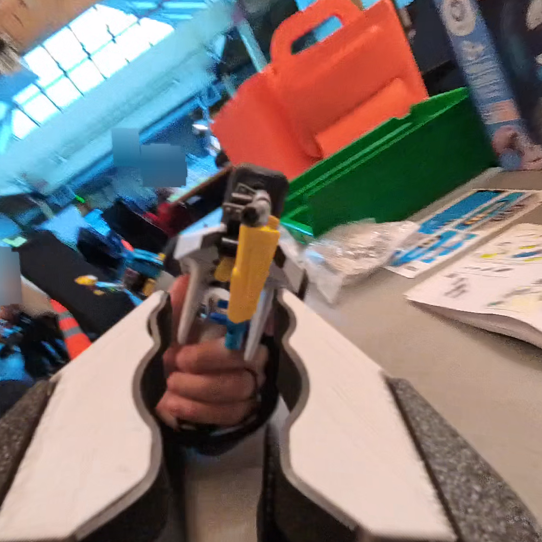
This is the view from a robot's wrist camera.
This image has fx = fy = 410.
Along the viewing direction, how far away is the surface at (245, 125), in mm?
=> The surface at (245, 125) sits about 869 mm away.
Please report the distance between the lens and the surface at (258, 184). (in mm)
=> 321 mm from the camera.
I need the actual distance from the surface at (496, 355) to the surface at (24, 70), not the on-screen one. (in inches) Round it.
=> Somewhere around 207 in.
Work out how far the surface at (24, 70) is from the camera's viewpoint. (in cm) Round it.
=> Around 429 cm.
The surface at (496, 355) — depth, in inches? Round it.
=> Its depth is about 12 in.
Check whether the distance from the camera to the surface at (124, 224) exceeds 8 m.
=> No.
